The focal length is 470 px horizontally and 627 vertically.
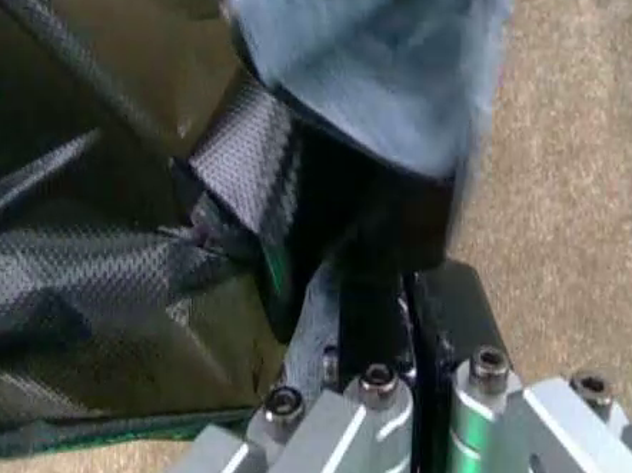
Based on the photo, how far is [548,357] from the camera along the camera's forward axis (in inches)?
13.23

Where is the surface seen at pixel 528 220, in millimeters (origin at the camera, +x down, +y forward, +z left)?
(-10, 371, -174)

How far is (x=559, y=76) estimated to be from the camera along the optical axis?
406mm

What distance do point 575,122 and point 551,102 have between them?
0.024 metres

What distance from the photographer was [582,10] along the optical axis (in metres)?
0.422

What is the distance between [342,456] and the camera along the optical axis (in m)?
0.071

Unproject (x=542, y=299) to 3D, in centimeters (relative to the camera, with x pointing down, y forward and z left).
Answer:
(3.7, 35.0, -17.7)

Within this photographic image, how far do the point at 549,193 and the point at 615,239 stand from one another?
5.7cm

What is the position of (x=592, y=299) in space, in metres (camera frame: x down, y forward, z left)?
(0.037, 0.345, -0.215)

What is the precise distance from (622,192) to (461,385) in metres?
0.363

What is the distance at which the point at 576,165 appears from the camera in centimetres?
37.9

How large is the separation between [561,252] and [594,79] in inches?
5.24

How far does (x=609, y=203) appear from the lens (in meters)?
0.366

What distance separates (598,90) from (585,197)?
8.3 centimetres

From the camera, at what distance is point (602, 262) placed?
353 mm

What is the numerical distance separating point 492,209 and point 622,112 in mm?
138

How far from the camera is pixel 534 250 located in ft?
1.191

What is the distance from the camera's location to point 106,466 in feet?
1.176
